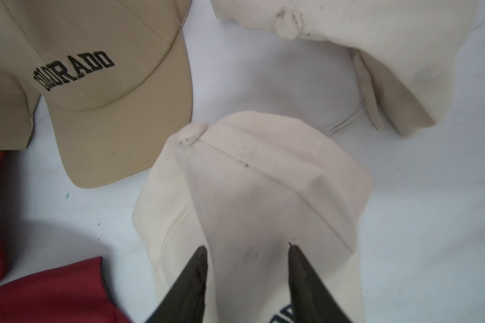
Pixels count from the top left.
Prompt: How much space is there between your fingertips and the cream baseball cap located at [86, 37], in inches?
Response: approximately 8.0 inches

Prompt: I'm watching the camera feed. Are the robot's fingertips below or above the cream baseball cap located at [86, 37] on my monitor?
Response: below

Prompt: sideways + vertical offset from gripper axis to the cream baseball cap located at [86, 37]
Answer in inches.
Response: left 5.4 inches, then up 3.5 inches

